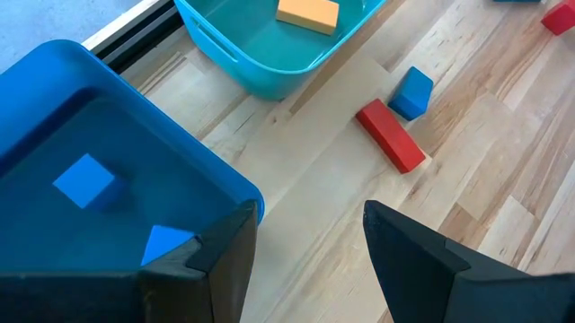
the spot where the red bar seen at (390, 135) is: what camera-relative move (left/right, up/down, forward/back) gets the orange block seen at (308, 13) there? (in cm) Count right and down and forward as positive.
+7.7, +12.2, -1.0
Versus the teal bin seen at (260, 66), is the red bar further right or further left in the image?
right
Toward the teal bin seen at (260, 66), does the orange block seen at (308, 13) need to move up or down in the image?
down
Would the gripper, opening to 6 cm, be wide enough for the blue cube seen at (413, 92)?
yes
